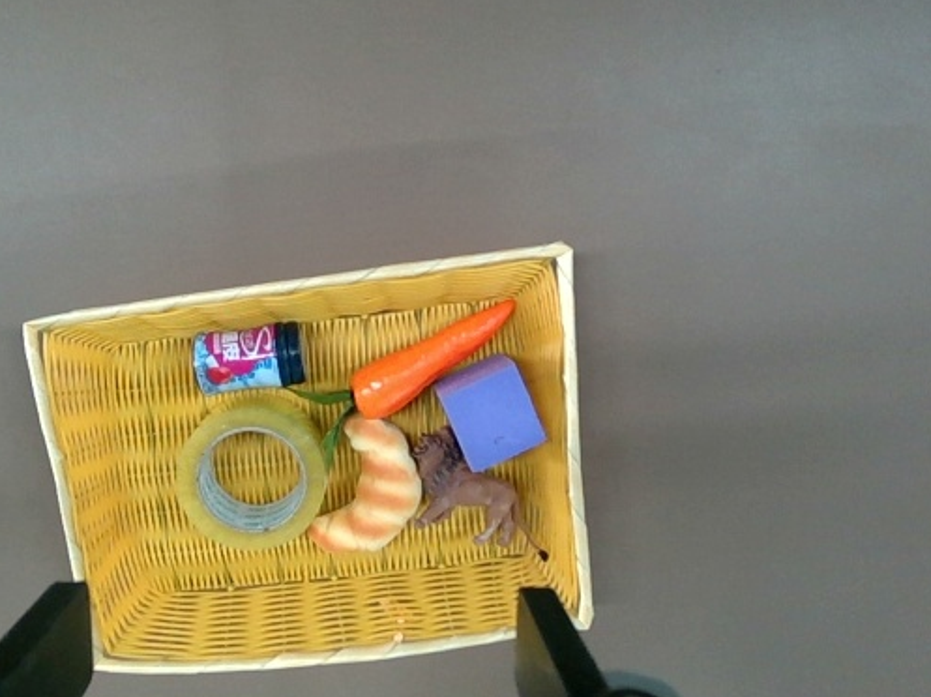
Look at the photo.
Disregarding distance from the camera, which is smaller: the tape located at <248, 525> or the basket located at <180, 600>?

the tape

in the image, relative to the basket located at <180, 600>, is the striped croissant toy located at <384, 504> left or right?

right

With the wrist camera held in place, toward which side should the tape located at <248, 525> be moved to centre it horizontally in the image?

right

